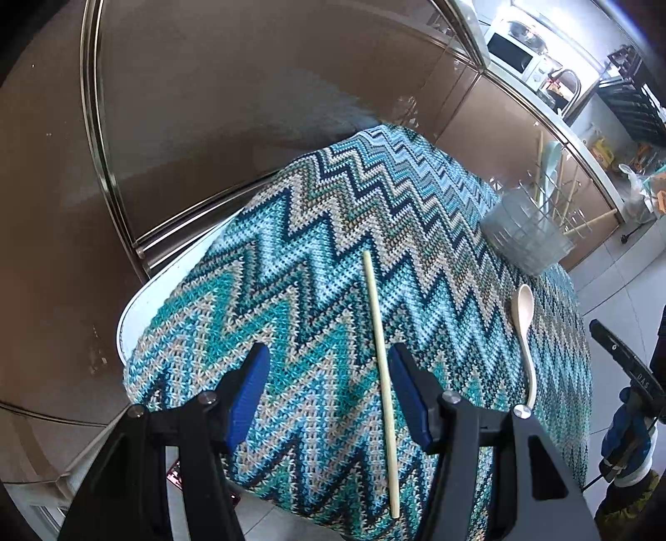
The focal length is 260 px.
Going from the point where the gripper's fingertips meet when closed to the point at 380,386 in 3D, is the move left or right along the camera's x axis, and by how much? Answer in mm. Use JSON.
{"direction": "right", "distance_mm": 33}

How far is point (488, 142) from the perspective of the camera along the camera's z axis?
810 mm

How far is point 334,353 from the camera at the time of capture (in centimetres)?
15.3

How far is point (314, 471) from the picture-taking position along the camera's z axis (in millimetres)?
112

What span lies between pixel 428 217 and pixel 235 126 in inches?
8.96

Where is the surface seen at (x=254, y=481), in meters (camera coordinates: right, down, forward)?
(-0.040, 0.107, 0.101)

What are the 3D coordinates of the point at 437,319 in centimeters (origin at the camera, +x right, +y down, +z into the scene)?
(9.0, 3.2, 19.7)

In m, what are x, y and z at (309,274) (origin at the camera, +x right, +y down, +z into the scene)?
(-0.014, -0.004, 0.176)

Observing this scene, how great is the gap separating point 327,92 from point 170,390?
31.5 cm

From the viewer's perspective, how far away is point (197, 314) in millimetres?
132

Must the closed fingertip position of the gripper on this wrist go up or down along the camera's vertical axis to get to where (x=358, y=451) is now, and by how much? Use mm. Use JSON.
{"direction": "down", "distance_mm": 65}

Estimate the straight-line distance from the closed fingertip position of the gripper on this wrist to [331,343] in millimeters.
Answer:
26

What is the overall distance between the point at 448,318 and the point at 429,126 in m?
0.77

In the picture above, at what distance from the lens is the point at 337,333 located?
0.16 metres

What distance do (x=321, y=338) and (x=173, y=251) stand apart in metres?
0.18

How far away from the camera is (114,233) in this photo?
15.2 centimetres

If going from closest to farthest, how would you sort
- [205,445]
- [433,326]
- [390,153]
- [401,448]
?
[205,445] < [401,448] < [433,326] < [390,153]

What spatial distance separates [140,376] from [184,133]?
0.563 feet

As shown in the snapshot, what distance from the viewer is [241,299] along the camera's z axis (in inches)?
5.84

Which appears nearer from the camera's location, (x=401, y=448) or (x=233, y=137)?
(x=401, y=448)

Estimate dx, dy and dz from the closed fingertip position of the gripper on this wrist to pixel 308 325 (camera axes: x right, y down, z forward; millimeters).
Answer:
(-13, -7, 26)

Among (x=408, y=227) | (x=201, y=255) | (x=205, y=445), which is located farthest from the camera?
(x=408, y=227)

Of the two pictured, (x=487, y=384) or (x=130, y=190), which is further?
(x=487, y=384)

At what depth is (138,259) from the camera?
194 mm

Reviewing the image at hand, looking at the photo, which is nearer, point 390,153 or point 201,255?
point 201,255

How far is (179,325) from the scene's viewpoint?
0.12 metres

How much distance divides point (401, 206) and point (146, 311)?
0.850 ft
